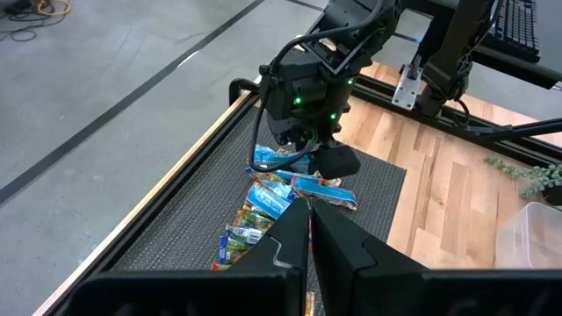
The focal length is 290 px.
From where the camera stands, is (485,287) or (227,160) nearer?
(485,287)

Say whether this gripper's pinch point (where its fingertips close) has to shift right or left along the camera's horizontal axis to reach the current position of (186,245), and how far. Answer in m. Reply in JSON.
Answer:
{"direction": "left", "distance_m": 0.162}

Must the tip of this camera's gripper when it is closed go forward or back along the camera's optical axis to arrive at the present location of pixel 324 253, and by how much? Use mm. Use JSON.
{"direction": "back", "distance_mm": 27}

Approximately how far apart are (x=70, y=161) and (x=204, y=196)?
54.20 inches

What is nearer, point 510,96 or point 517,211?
point 517,211

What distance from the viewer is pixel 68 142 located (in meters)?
1.545

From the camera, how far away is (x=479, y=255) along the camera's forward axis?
0.482 meters

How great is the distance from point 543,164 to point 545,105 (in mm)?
2023

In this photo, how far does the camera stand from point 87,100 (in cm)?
174.4

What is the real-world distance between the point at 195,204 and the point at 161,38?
2162 mm

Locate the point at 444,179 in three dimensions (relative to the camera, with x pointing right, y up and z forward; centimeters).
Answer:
(32.8, -3.8, 57.4)

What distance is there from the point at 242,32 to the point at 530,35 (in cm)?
199.8

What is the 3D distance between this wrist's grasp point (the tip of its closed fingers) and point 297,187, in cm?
37.3

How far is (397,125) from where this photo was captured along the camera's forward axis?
65.4 cm

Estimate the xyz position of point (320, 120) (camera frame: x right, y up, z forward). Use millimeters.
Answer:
(53, 57, 406)

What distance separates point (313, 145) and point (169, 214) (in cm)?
26.4

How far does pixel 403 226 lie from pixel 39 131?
6.340 feet

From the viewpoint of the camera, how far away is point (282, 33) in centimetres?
237.8

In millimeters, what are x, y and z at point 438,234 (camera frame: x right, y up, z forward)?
(274, -131, 499)

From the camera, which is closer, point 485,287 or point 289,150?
point 485,287

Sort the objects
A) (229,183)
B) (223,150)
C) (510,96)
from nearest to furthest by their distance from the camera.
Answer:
(229,183), (223,150), (510,96)

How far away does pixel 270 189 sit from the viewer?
476mm

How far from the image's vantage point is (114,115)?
5.534 feet

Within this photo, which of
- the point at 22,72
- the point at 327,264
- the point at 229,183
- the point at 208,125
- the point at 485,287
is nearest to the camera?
the point at 485,287

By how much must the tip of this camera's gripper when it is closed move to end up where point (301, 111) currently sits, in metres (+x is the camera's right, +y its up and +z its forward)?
(0.014, 0.087, 0.276)

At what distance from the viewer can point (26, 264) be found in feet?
3.778

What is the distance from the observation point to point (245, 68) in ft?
6.744
